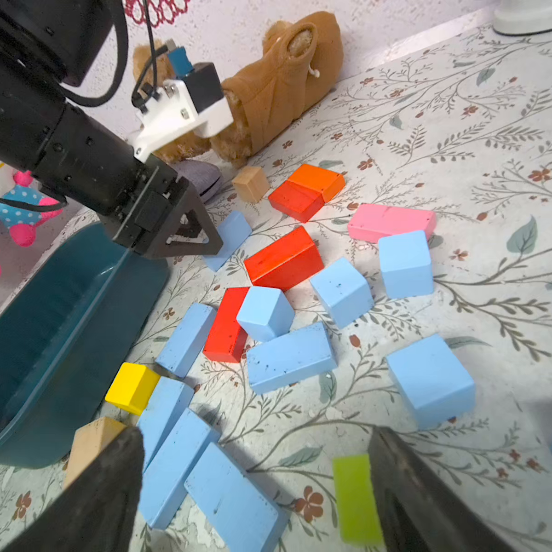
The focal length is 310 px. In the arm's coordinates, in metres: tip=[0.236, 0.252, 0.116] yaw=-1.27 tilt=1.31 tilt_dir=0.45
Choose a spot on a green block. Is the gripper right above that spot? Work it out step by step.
Green block: pixel (357, 508)
Where the gripper would land: (336, 501)
Offset right in the picture ~ 0.010 m
Offset up in the picture ~ -0.003 m
Picture right, in the arm's axes = (cos(yaw), sin(yaw)) = (cos(-1.27), sin(-1.27)) = (0.296, -0.955)
Picture up, in the arm's axes = (-sin(yaw), cos(yaw)) = (0.955, 0.296)
Move = offset right * picture right + offset up * picture up = 0.010 * (0.296, -0.955) + (-0.003) * (0.955, 0.296) = (0.000, -0.010) m
New position = tip + move = (0.236, 0.252) + (0.000, -0.010) = (0.236, 0.242) m
Length of the move = sqrt(0.000**2 + (-0.010)**2) = 0.010 m
Lined up (within 0.02 m)? 0.010 < 0.02, so yes
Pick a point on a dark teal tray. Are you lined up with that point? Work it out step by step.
Dark teal tray: pixel (69, 357)
Where the gripper would land: (336, 501)
Offset right in the picture ~ -0.196 m
Offset up in the picture ~ 0.102 m
Picture right, in the arm's axes = (cos(yaw), sin(yaw)) = (cos(-1.27), sin(-1.27)) = (0.296, -0.955)
Picture up, in the arm's axes = (-sin(yaw), cos(yaw)) = (0.955, 0.296)
Move = offset right * picture right + offset up * picture up = -0.196 * (0.296, -0.955) + 0.102 * (0.955, 0.296) = (0.039, 0.217) m
New position = tip + move = (0.236, 0.252) + (0.039, 0.217) = (0.275, 0.469) m
Length of the move = sqrt(0.039**2 + 0.217**2) = 0.220 m
Lined up (within 0.02 m)? 0.220 >= 0.02, so no
